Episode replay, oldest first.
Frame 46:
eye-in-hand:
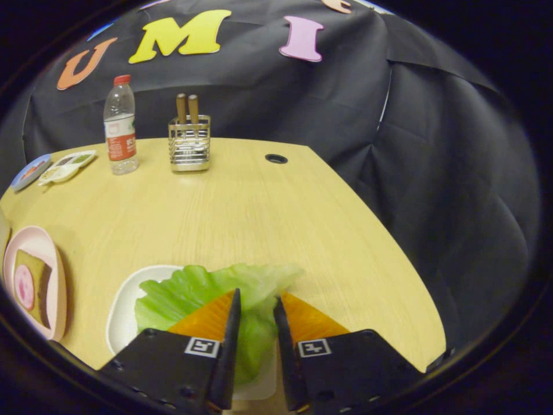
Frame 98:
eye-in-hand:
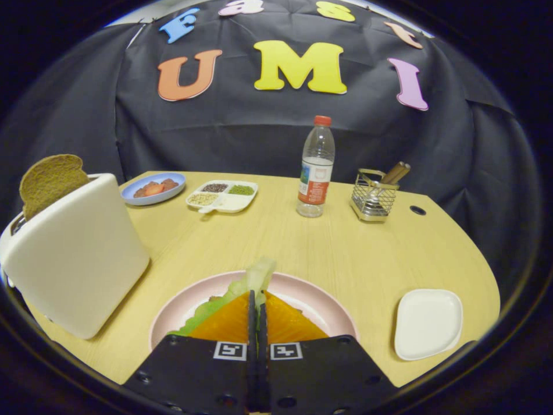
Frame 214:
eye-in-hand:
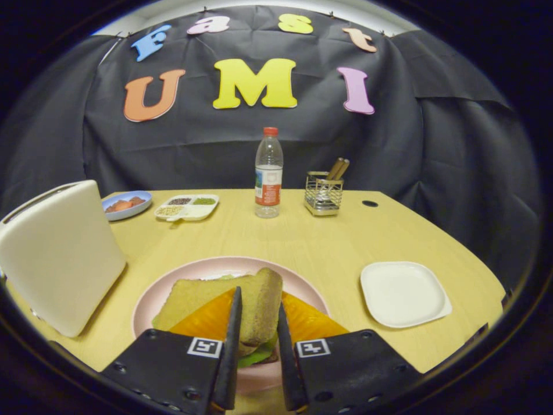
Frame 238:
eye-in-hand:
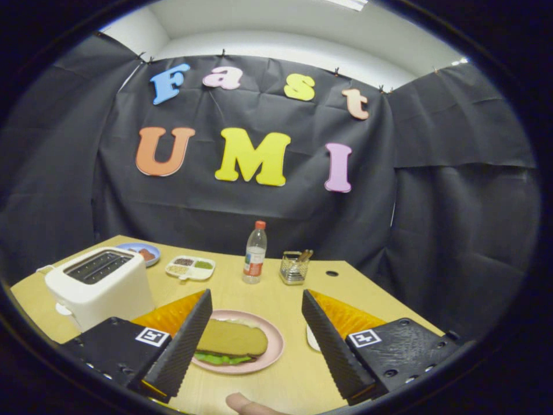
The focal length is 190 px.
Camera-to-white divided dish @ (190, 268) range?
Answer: 0.553 m.
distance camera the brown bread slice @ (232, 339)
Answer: 0.263 m.
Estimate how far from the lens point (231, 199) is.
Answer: 0.896 m.
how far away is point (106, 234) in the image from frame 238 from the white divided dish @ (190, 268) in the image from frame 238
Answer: 0.676 m.
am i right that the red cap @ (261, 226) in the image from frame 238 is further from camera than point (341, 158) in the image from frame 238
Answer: No.
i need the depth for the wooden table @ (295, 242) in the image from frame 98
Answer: 0.320 m.
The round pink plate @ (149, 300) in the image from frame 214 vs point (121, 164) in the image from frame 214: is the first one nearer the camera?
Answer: Yes.
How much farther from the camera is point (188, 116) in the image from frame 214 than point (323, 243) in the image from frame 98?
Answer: 0.320 m.
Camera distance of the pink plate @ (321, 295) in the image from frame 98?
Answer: 0.189 m.
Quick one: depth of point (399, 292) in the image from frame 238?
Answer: 0.795 m.
